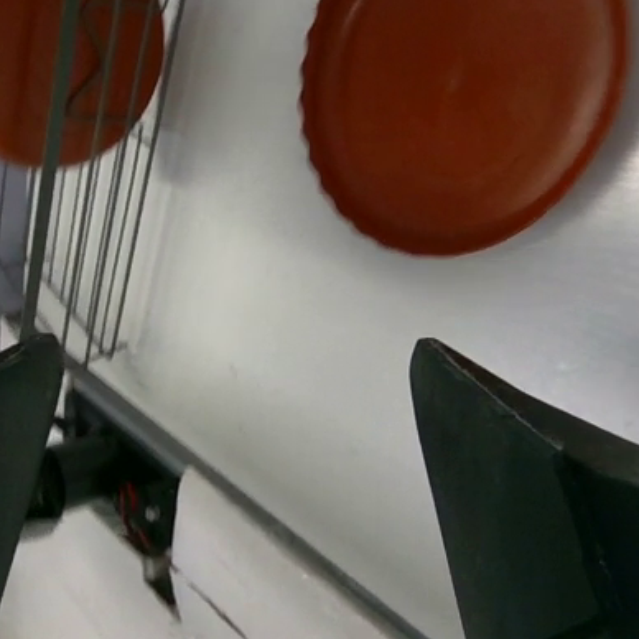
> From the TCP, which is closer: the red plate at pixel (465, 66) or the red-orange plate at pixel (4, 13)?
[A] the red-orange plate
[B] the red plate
B
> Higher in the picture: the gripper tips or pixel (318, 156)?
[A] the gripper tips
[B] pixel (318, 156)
B
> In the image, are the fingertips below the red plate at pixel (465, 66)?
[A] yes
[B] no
A
